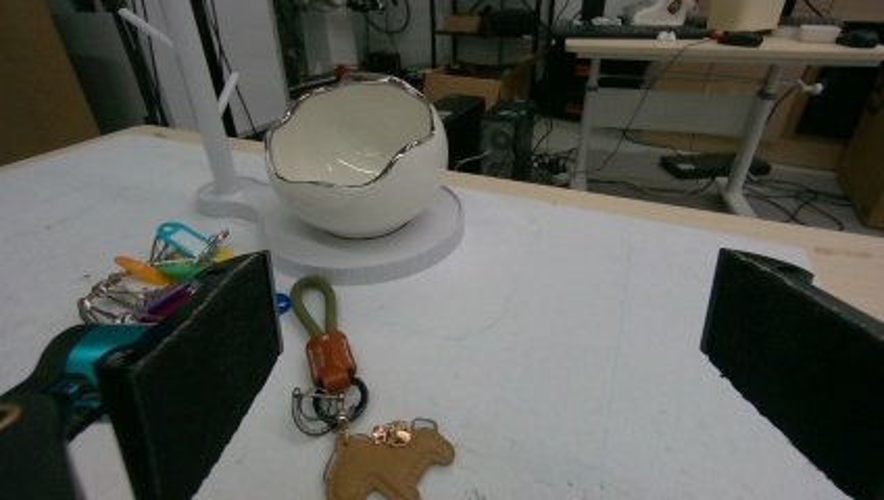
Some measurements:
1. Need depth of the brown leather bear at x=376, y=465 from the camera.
7.9in
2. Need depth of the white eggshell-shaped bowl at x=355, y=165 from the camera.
15.2in
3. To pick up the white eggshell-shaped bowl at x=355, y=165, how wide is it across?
4.8in
